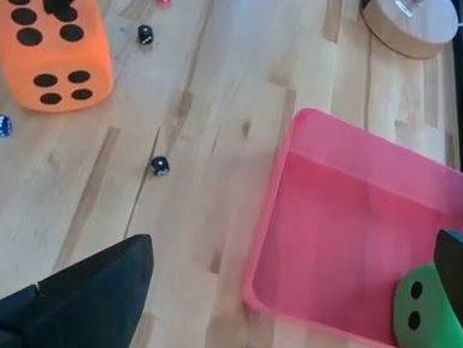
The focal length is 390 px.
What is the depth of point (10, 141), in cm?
33.4
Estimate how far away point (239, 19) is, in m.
0.47
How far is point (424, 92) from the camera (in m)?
0.52
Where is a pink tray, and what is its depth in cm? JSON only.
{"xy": [364, 227], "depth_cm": 41.4}
